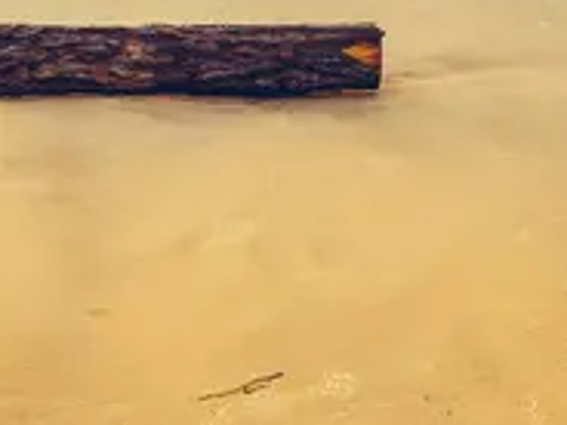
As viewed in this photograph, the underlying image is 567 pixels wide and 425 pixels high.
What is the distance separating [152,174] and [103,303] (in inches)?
41.5

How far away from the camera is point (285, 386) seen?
8.86ft

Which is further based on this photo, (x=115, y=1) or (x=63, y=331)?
(x=115, y=1)

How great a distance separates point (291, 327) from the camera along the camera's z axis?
2.98 m

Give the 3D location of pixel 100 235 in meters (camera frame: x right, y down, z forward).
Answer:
(-0.61, 0.07, 3.67)

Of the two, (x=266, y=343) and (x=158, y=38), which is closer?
(x=266, y=343)

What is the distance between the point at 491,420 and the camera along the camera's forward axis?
2.51 meters

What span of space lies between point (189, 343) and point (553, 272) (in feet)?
3.72

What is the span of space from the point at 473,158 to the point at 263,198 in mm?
928

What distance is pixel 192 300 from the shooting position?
3174mm

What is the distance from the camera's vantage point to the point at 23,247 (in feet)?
11.8

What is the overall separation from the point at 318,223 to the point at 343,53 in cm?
157

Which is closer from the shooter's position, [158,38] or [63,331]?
[63,331]

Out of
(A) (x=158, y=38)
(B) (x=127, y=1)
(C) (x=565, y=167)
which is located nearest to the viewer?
(C) (x=565, y=167)

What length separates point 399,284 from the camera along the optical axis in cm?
316

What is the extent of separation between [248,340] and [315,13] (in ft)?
14.5

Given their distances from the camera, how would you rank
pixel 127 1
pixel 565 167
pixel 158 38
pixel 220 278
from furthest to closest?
pixel 127 1, pixel 158 38, pixel 565 167, pixel 220 278

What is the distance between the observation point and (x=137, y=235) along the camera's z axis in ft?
12.0

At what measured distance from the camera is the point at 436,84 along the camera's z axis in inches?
208

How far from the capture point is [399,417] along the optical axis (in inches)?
101

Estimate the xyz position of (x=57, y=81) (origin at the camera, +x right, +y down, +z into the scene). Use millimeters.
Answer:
(-1089, -654, 5178)

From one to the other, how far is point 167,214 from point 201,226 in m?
0.19

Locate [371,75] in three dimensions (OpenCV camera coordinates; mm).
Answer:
(440, -685, 5031)
